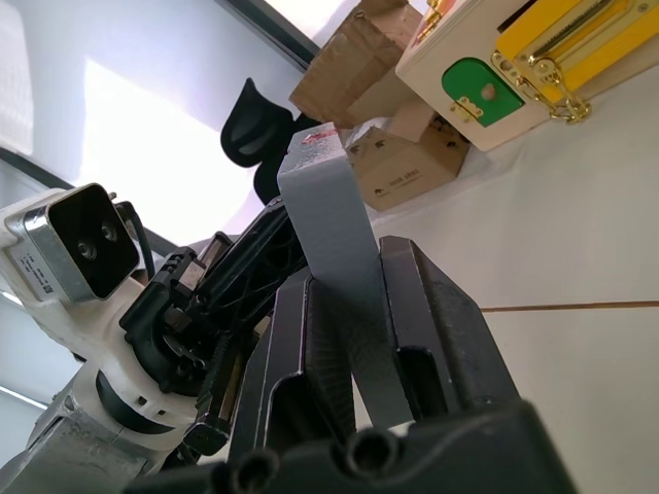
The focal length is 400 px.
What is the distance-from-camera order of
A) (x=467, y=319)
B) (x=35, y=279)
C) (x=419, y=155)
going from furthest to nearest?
(x=419, y=155)
(x=35, y=279)
(x=467, y=319)

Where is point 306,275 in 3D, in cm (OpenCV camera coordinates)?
(-0.5, 0.7, 9.1)

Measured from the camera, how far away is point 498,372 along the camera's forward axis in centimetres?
6.4

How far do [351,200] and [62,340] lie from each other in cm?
12.9

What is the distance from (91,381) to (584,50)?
370 millimetres

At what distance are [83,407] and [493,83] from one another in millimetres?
383

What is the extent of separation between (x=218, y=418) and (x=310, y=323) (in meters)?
0.075

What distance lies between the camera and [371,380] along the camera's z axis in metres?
0.097

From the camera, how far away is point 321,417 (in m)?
0.069

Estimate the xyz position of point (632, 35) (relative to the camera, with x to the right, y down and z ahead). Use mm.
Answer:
(204, -141, 267)

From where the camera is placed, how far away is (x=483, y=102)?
38.4cm

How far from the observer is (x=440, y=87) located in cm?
38.8

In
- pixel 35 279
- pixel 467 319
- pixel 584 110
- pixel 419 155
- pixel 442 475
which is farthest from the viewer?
pixel 419 155

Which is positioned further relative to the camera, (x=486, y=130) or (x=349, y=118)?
(x=349, y=118)

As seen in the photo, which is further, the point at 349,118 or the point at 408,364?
the point at 349,118

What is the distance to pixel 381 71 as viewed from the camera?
0.541 m

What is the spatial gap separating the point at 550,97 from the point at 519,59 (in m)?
0.043

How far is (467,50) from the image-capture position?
348 mm

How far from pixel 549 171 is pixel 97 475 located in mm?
396

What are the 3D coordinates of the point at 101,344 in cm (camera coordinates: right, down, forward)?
(-8.4, 3.7, 14.8)

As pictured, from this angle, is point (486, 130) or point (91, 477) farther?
point (486, 130)

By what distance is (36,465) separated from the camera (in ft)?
0.580

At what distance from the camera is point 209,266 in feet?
0.530
